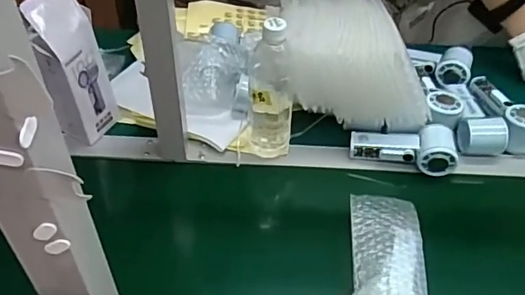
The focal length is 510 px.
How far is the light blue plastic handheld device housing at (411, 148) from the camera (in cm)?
76.1
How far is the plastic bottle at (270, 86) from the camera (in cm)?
72.0
